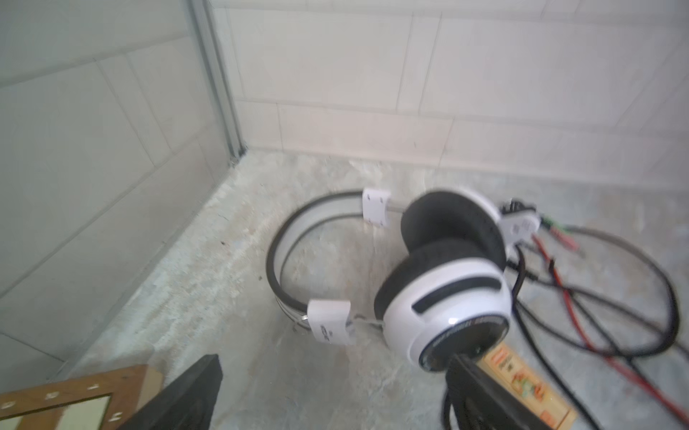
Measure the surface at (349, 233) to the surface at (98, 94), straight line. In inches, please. 12.2
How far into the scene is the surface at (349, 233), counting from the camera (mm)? 311
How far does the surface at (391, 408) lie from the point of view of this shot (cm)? 18.9
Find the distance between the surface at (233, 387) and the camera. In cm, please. 19.6
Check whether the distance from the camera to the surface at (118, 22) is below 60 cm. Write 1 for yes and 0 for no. 1
